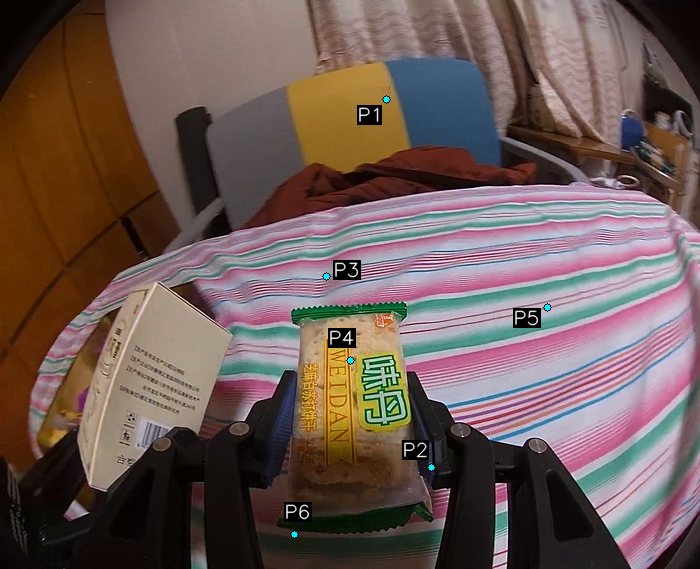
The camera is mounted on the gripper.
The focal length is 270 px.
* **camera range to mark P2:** 6.7 centimetres
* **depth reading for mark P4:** 11.5 centimetres
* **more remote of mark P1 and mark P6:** mark P1
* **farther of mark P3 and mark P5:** mark P3
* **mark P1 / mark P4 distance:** 96.1 centimetres
